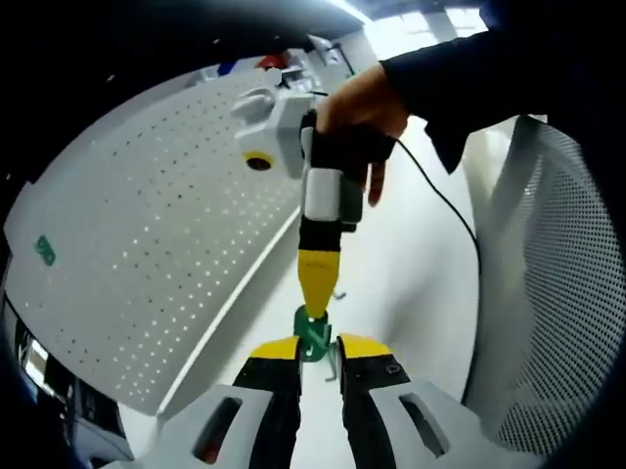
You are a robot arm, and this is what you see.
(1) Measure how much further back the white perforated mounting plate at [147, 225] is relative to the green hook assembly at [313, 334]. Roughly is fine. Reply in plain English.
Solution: How much farther the white perforated mounting plate at [147, 225] is than the green hook assembly at [313, 334] from the camera: 101 mm.
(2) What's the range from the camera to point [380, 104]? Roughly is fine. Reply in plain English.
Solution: Point [380, 104] appears at a camera distance of 137 mm.
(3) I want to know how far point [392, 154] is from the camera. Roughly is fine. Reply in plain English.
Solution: The camera sees point [392, 154] at a depth of 518 mm.
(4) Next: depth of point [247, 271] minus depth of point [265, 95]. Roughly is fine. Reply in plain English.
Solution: Subtracting the depth of point [265, 95] from that of point [247, 271] gives 243 mm.
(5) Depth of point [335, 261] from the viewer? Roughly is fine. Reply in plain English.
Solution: The scene depth at point [335, 261] is 127 mm.
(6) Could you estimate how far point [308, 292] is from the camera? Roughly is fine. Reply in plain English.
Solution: The distance from the camera to point [308, 292] is 130 mm.
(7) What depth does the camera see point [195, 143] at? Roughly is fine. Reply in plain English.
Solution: Relative to the camera, point [195, 143] sits at a depth of 283 mm.
